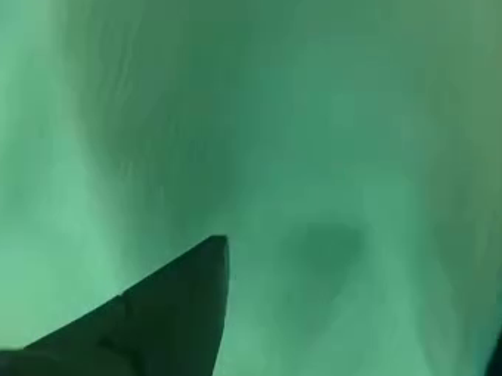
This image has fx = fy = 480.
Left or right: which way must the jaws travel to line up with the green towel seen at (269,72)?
left
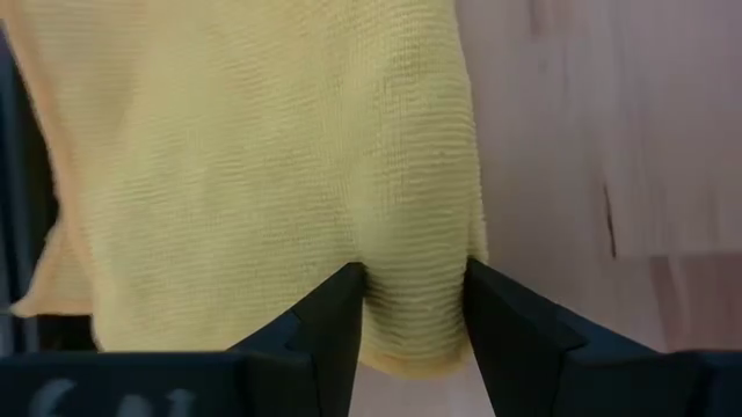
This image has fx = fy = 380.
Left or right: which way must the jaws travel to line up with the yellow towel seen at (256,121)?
left
